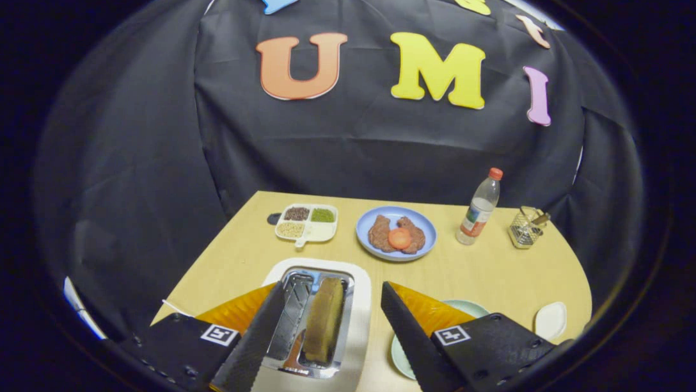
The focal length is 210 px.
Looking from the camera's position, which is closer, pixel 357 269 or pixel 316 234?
pixel 357 269

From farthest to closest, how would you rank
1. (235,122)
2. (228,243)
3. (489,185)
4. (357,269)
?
(235,122) → (228,243) → (489,185) → (357,269)

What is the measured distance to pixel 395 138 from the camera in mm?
675

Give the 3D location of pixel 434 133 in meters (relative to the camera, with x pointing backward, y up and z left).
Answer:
(-0.651, 0.251, -0.308)

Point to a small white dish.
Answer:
(550,319)

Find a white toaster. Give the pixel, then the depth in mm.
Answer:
(357, 340), 144 mm

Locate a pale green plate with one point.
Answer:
(399, 352)

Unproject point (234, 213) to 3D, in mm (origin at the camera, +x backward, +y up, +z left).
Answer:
(-821, -91, 506)

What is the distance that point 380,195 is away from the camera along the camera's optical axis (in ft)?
2.591

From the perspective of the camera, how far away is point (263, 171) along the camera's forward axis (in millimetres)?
741

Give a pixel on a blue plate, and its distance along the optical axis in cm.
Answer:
(396, 214), 58.1 cm

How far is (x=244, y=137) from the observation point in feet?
2.149

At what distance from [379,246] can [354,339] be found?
32.7 centimetres

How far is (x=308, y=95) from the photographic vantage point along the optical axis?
60.2 cm

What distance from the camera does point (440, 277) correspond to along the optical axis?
0.390 m

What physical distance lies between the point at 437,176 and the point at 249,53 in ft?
2.906

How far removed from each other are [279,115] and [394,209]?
0.518 m

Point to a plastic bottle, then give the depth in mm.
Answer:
(480, 207), 422 mm

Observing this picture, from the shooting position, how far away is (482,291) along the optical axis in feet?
1.099

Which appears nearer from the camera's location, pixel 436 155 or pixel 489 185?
pixel 489 185

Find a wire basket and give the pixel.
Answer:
(526, 226)

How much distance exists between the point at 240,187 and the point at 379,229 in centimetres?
58.1

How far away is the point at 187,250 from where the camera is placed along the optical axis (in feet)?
1.920
